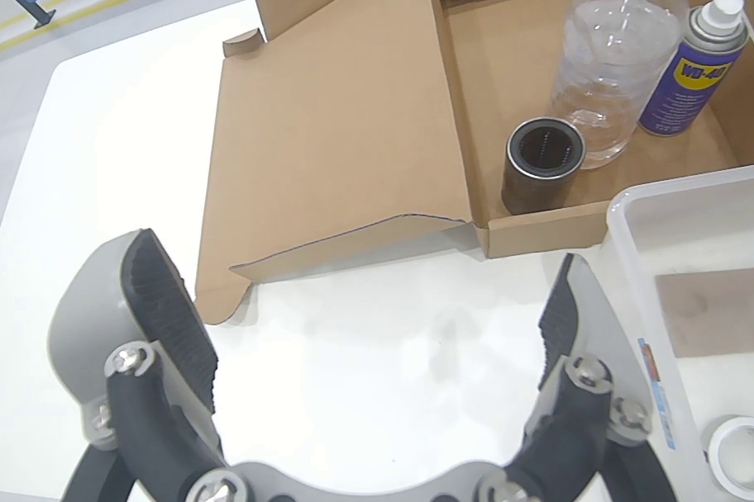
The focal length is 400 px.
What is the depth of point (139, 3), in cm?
229.9
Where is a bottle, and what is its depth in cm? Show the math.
Position in the image: (617, 63)
Edge pixels: (569, 11), (669, 63)
Apparent span = sqrt((669 - 569)^2 + (63 - 11)^2) = 113 px
Real span ≈ 6.4 cm
Depth = focal length * real span / apparent span = 400 * 6.4 / 113 = 22.7 cm
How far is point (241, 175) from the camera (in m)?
0.408
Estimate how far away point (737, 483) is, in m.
0.222
